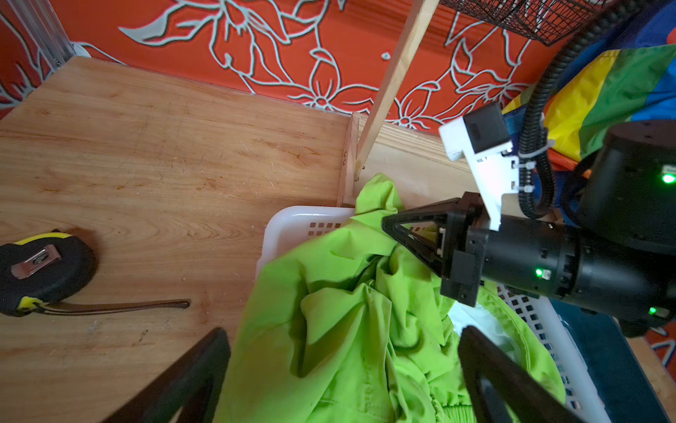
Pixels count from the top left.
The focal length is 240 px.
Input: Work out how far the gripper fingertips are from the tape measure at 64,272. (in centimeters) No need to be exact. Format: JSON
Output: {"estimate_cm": 32}
